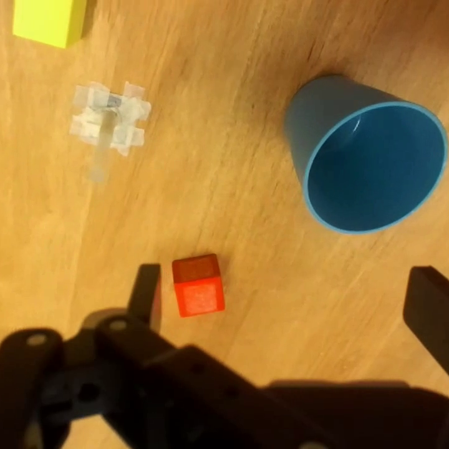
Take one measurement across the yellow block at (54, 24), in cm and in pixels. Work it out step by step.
Physical size ≈ 3.6 cm
Edge pixels: (13, 24), (83, 24)
Size in pixels = 83 - 13 = 70 px
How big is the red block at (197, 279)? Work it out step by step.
Physical size ≈ 4.5 cm
Edge pixels: (193, 257), (203, 313)
Size in pixels = √((203 - 193)² + (313 - 257)²) = 57 px
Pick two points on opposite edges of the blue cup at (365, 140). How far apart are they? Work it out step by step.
Physical size ≈ 7.7 cm
Edge pixels: (331, 228), (384, 92)
Size in pixels = √((384 - 331)² + (228 - 92)²) = 146 px
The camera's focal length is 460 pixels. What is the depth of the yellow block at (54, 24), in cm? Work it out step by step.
Depth = focal length · physical size / size in pixels = 460 · 3.6 / 70 = 23.7 cm
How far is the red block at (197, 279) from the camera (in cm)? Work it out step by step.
Depth = focal length · physical size / size in pixels = 460 · 4.5 / 57 = 36.3 cm
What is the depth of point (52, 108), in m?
0.289
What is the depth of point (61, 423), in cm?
11.1
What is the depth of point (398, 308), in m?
0.425
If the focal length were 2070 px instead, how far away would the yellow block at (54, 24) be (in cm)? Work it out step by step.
Depth = focal length · physical size / size in pixels = 2070 · 3.6 / 70 = 106.5 cm
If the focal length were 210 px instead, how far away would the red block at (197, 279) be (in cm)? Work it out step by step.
Depth = focal length · physical size / size in pixels = 210 · 4.5 / 57 = 16.6 cm
